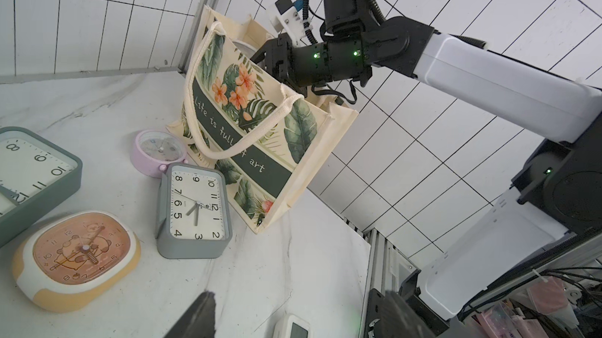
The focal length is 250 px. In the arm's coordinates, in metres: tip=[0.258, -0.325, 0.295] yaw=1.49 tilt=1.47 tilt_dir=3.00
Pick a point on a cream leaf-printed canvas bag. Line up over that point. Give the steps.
Cream leaf-printed canvas bag: pixel (251, 137)
Going straight down, the gripper lands: below the picture
Offset right in the picture ≈ -0.008 m
Offset up in the picture ≈ 0.280 m
Picture right, in the arm's axes = (cos(yaw), sin(yaw)) = (cos(1.49), sin(1.49)) = (0.081, 0.997)
Picture up, in the arm's axes = (-sin(yaw), cos(yaw)) = (-0.997, 0.081)
Move = offset right · picture right + offset up · picture up = -0.008 · (0.081, 0.997) + 0.280 · (-0.997, 0.081) = (-0.280, 0.015) m
Goal = tip + move = (0.258, -0.325) + (-0.280, 0.015) = (-0.022, -0.310) m
Distance to move = √((-0.280)² + 0.015²) = 0.280 m
Lined up to begin with (within 0.02 m)? 0.280 ≥ 0.02, so no
